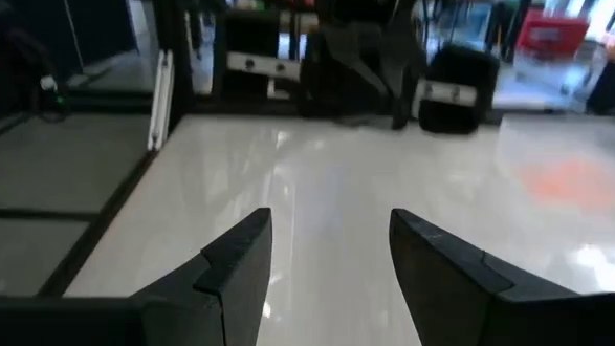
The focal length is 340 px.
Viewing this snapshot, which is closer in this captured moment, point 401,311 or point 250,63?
point 250,63

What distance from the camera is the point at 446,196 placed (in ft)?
1.387

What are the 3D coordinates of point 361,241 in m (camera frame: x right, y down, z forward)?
(0.056, 0.070, 0.348)

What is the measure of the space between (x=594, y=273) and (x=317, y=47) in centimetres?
34.4

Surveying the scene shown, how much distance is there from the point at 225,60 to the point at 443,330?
202 millimetres

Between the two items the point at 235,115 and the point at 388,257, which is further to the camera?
the point at 235,115

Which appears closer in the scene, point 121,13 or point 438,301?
point 438,301

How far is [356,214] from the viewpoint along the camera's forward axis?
0.384 meters

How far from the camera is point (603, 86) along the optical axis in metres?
2.815

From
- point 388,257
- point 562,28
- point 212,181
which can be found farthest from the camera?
point 562,28

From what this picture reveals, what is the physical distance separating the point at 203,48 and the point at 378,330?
478mm

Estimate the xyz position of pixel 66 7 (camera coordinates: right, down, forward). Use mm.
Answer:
(-1859, -1275, 2586)

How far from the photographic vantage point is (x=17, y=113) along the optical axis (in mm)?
554

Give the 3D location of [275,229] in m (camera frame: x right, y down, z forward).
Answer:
(-0.034, 0.058, 0.356)

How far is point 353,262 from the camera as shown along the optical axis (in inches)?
12.77

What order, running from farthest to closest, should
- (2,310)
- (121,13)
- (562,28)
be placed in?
(562,28)
(121,13)
(2,310)

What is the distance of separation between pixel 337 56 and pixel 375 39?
35 millimetres

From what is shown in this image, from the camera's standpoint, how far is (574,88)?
3.375 metres

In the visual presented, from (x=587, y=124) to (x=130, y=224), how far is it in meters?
0.782

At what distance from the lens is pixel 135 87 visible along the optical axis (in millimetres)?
629

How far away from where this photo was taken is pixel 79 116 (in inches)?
22.35

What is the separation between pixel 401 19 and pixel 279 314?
23.8cm

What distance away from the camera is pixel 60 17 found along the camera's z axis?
2.546 meters
